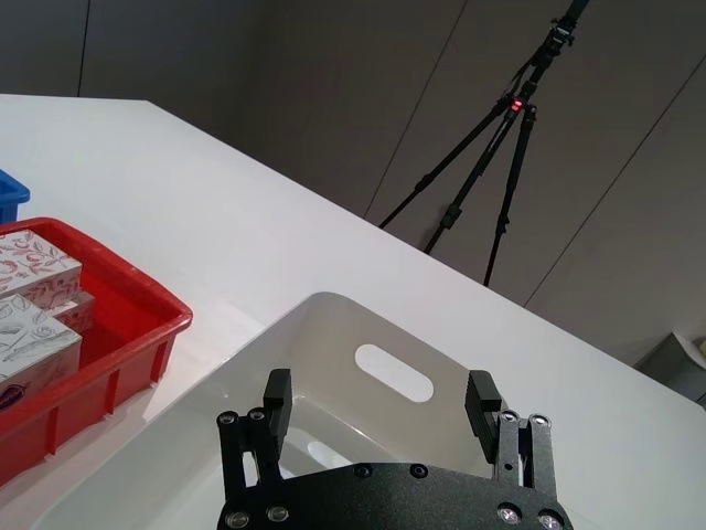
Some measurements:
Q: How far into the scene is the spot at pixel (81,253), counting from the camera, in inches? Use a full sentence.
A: The depth of the spot at pixel (81,253) is 17 inches.
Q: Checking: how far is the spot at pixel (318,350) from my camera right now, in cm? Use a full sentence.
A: The camera sees the spot at pixel (318,350) at a depth of 46 centimeters.
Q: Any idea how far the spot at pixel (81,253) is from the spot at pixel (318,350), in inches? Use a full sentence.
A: The estimated distance from the spot at pixel (318,350) to the spot at pixel (81,253) is 10 inches.
